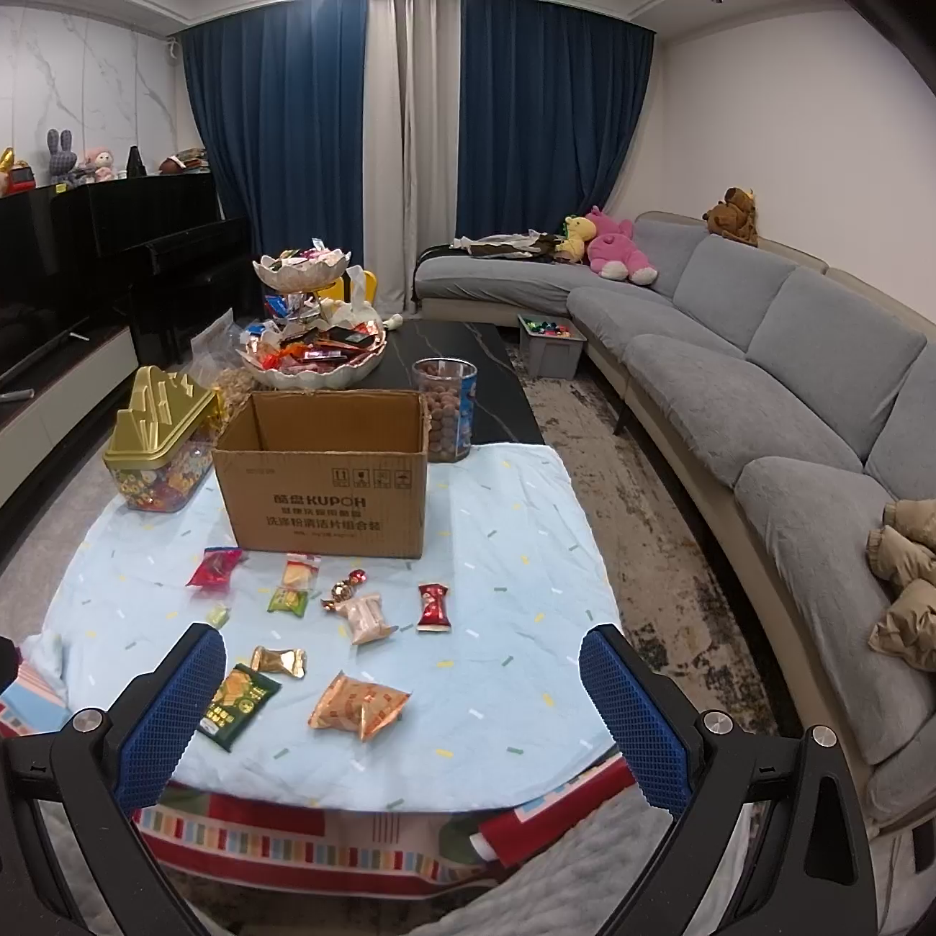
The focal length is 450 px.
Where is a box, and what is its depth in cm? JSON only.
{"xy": [323, 478], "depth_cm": 46.1}
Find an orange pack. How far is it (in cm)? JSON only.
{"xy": [361, 706], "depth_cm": 34.8}
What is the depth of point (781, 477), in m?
0.68
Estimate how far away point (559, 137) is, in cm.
199.1
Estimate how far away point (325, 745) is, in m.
0.35
